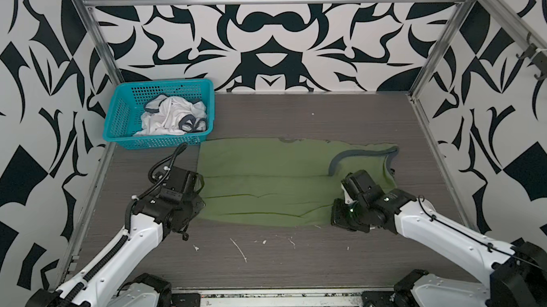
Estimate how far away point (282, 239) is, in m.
0.87
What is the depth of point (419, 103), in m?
1.27
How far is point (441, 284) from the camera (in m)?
0.60
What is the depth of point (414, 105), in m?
1.25
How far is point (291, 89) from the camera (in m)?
1.27
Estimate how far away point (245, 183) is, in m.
0.96
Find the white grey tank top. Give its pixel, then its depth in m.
(163, 114), 1.035 m
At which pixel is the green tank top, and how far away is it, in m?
(258, 182), 0.962 m
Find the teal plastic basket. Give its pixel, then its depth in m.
(150, 115), 1.077 m
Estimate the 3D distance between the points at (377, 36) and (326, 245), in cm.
73.3
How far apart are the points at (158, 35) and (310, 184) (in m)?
0.73
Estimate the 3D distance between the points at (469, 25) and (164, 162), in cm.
104.1
